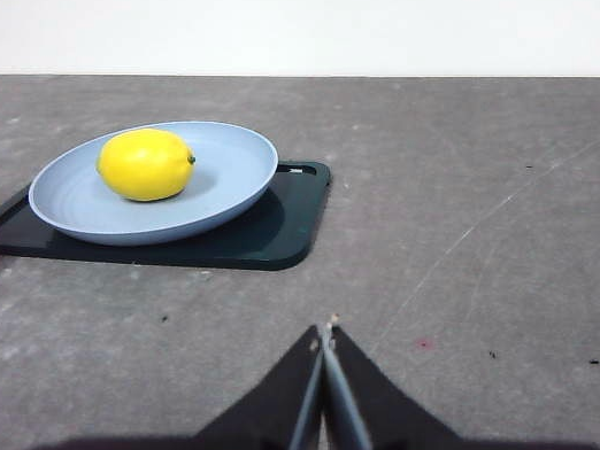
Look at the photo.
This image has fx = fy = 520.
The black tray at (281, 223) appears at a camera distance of 40.5 cm.
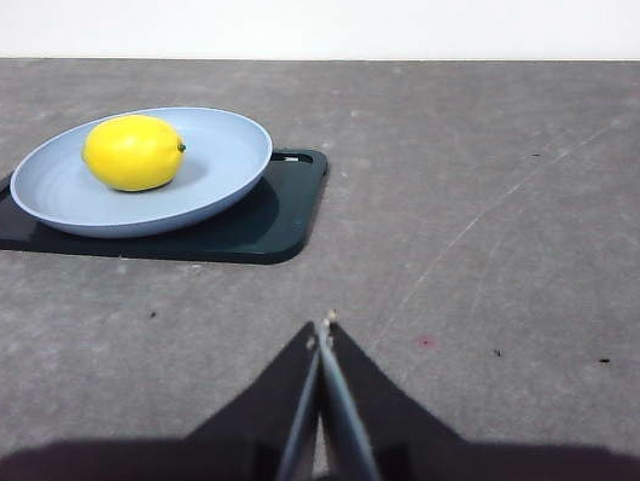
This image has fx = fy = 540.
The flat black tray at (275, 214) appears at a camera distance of 40.3 cm.
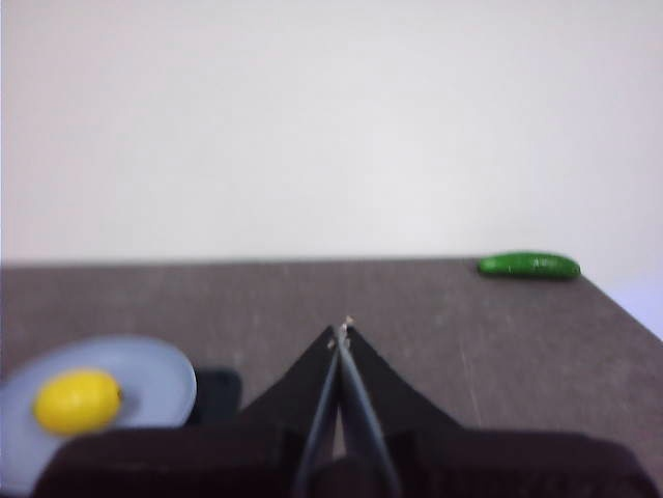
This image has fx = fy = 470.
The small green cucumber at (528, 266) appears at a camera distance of 78.4 cm.
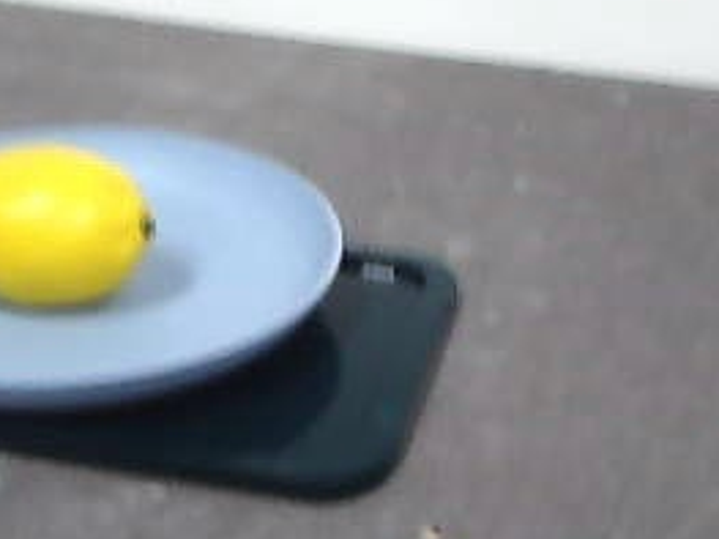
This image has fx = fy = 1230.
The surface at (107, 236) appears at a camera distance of 42.8 cm.
